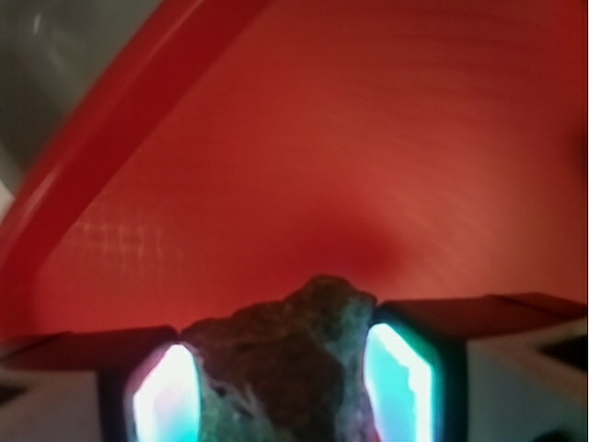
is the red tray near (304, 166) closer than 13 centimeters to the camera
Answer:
yes
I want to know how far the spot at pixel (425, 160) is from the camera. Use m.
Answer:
The spot at pixel (425, 160) sits about 0.09 meters away.
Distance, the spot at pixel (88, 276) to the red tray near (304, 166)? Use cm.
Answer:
They're about 10 centimeters apart.
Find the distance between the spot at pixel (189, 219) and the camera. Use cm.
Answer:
It's roughly 11 centimeters from the lens.
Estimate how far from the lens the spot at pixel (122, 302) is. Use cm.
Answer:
Close to 12 centimeters.
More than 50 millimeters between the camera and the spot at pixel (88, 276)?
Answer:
yes
